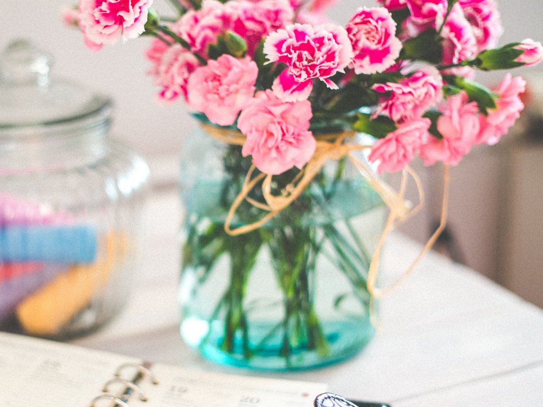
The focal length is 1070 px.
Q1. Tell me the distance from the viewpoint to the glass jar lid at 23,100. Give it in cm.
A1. Maybe 70.5 cm.

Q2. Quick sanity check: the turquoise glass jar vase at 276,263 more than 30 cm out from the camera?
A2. yes

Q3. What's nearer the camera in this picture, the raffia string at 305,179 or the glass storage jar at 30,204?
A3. I'd say the raffia string.

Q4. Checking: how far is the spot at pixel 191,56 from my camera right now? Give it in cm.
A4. I'd estimate 59.4 cm.

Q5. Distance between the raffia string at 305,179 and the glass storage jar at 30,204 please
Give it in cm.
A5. They're about 19.4 cm apart.

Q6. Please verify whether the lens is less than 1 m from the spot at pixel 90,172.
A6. yes

